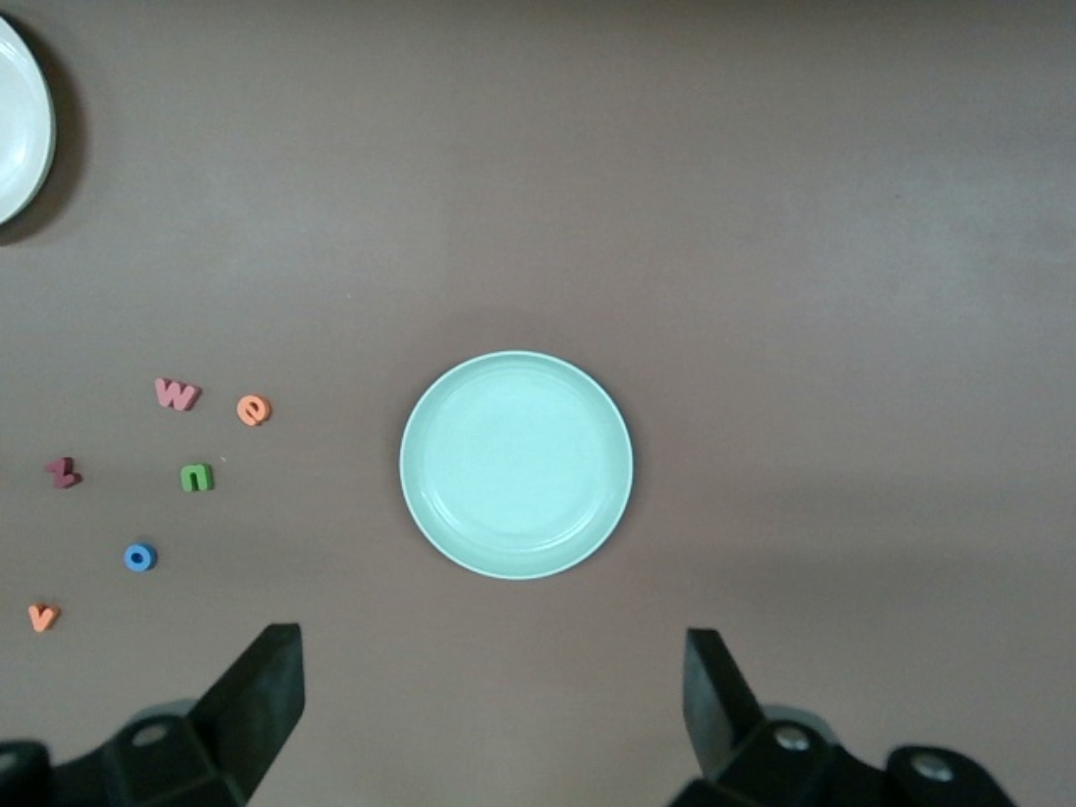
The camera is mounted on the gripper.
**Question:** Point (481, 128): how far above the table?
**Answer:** 0.0 cm

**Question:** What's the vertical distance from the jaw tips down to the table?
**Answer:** 41.0 cm

